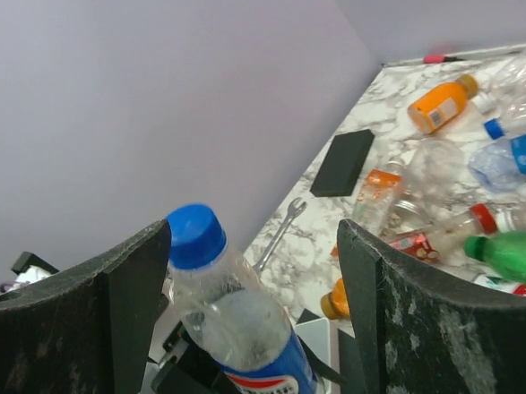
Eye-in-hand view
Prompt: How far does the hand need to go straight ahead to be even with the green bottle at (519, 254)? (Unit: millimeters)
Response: Looks like 103 mm.

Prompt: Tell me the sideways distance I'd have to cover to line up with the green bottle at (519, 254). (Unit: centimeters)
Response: Approximately 28.6 cm to the right.

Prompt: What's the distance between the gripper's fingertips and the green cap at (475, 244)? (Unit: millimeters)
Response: The green cap at (475, 244) is 406 mm away.

